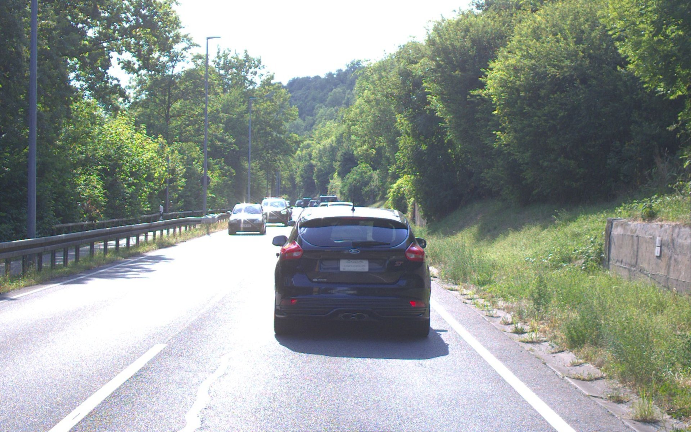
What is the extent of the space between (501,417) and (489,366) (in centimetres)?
271

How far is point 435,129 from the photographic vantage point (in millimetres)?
49650

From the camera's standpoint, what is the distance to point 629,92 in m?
29.6

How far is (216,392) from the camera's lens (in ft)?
31.6

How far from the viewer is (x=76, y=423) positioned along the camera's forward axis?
27.5ft

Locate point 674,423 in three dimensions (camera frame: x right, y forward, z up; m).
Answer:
(2.34, 8.68, -1.48)

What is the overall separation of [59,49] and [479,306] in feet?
59.0

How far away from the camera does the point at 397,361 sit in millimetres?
11813

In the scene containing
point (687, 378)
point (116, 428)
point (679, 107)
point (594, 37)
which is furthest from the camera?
point (594, 37)

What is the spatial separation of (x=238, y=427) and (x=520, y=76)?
27.9 m

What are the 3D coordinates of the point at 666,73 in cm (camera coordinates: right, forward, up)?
(633, 2413, 269)

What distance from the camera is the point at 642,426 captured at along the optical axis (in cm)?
875

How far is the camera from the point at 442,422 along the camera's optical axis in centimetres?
859

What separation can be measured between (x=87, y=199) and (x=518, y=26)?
16485mm

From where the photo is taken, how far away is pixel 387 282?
13.2 m

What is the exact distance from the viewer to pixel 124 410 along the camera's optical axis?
897 centimetres

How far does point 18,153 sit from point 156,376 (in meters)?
27.3

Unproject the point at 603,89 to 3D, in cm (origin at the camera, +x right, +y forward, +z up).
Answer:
(643, 3042, 298)

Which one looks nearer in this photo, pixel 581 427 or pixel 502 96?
pixel 581 427

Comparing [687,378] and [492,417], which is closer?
[492,417]

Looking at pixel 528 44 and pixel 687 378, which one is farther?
pixel 528 44

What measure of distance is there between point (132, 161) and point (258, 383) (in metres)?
45.2

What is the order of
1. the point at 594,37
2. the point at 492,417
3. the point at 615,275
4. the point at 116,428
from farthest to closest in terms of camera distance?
the point at 594,37 > the point at 615,275 > the point at 492,417 > the point at 116,428
